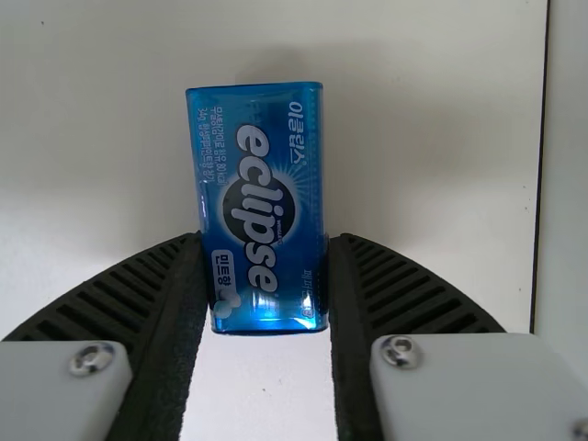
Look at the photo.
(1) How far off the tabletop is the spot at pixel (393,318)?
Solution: 62mm
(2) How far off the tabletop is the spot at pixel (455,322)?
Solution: 66mm
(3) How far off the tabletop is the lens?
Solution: 135mm
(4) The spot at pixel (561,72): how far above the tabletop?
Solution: 0mm
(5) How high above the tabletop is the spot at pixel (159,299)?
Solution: 53mm
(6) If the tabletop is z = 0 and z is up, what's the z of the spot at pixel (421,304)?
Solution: 59mm
